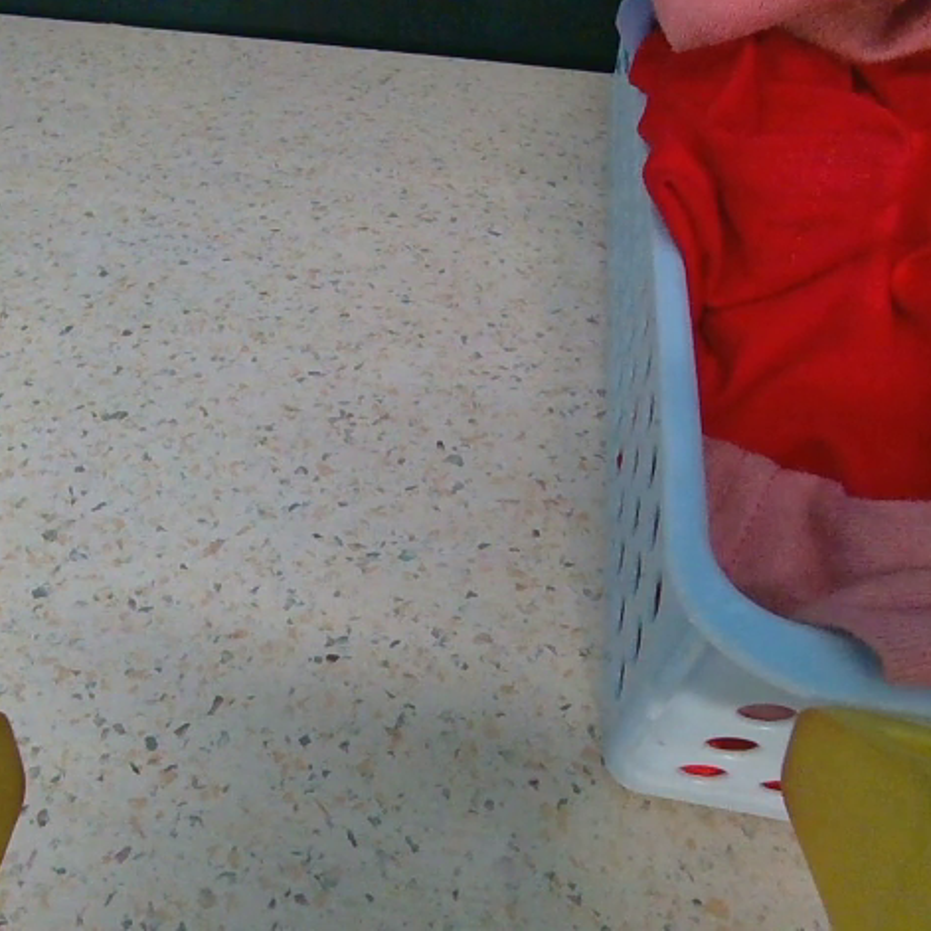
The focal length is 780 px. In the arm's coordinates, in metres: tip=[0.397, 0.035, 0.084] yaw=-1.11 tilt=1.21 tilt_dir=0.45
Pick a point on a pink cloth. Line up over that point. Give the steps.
Pink cloth: at (910, 576)
Going straight down, the gripper lands at: (386, 906)
Offset right in the picture ≈ 0.068 m
Offset up in the picture ≈ 0.020 m
Picture right, in the arm's axes = (cos(yaw), sin(yaw)) = (cos(-1.11), sin(-1.11)) = (0.445, -0.896)
Picture up, in the arm's axes = (-sin(yaw), cos(yaw)) = (0.896, 0.445)
Move = offset right * picture right + offset up * picture up = 0.068 * (0.445, -0.896) + 0.020 * (0.896, 0.445) = (0.048, -0.052) m
Target = tip + move = (0.397, 0.035) + (0.048, -0.052) = (0.445, -0.017) m
Length of the move = sqrt(0.048^2 + (-0.052)^2) = 0.071 m
Lined up before the move (within 0.02 m)? 0.071 >= 0.02, so no
